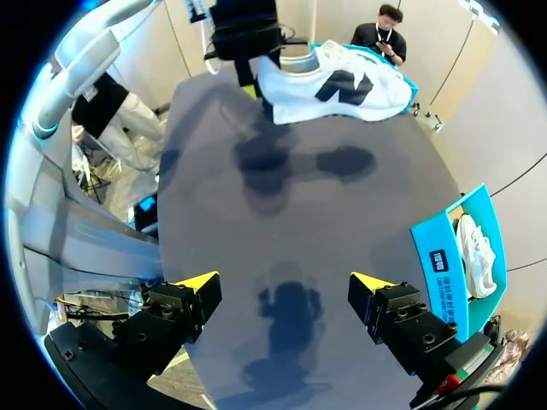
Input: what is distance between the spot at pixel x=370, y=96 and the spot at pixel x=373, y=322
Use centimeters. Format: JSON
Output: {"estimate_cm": 29.4}
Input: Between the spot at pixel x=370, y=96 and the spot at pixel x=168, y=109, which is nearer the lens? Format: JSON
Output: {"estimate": "spot at pixel x=370, y=96"}
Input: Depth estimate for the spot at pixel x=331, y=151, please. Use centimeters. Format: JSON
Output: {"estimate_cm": 46.9}
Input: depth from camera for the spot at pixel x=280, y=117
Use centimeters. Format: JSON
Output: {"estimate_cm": 25.9}
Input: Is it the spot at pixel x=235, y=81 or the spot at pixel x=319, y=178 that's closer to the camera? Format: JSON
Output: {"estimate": "spot at pixel x=319, y=178"}
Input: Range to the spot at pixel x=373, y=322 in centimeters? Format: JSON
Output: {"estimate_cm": 7.3}
